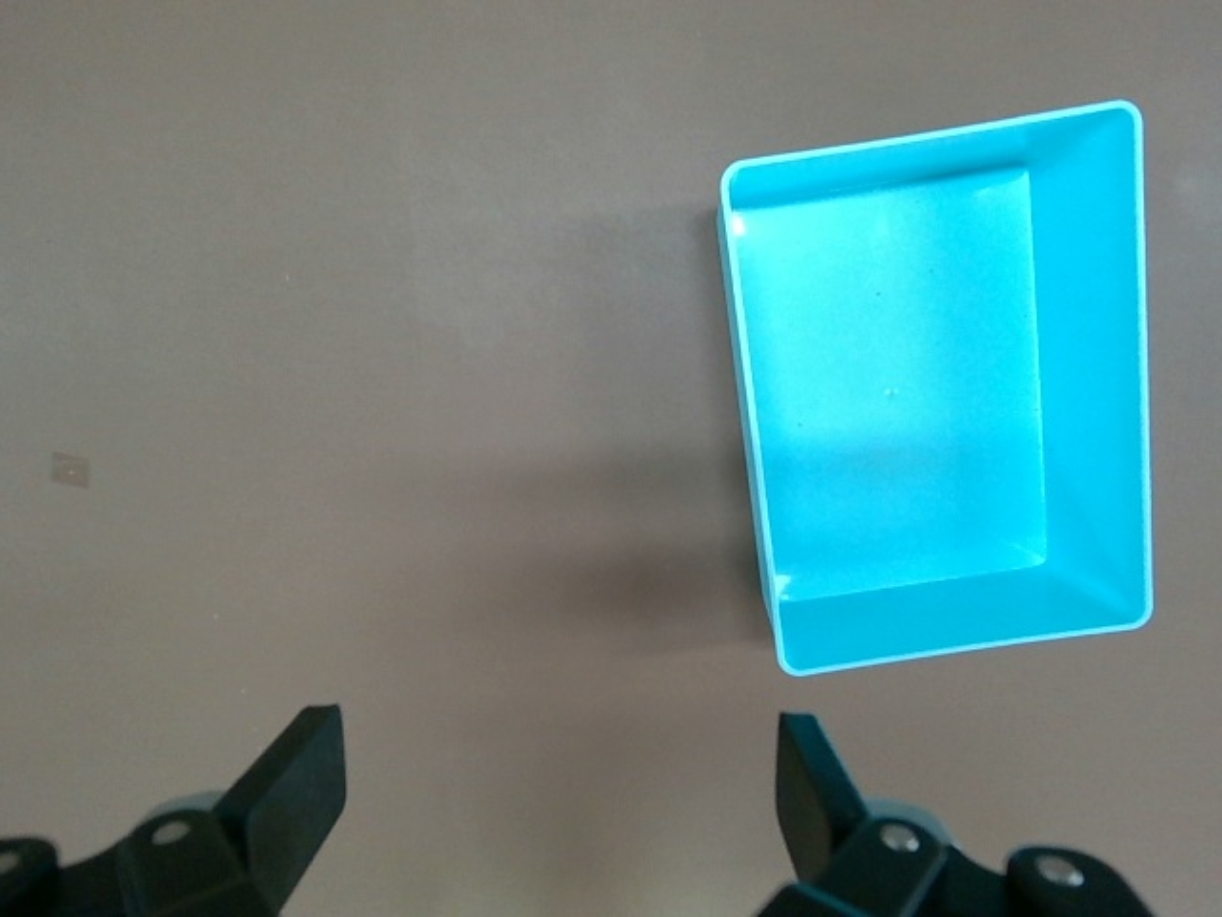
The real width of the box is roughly 0.244 m.
